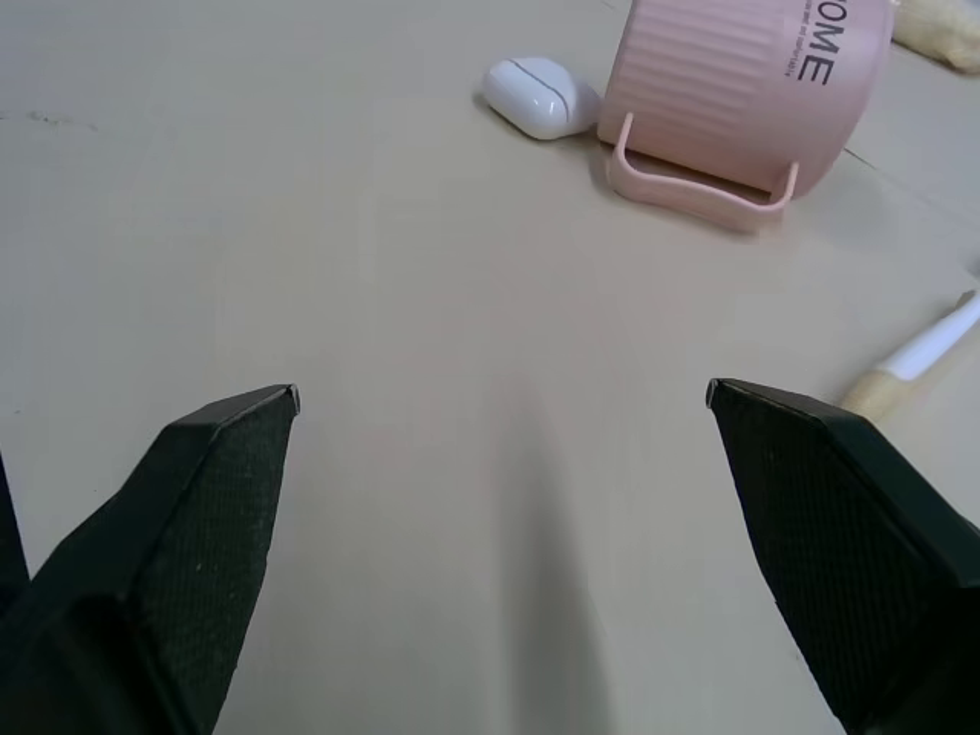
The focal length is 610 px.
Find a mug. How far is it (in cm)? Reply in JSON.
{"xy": [735, 75], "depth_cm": 23.6}
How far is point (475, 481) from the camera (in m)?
0.157
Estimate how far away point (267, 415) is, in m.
0.088
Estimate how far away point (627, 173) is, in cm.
25.1
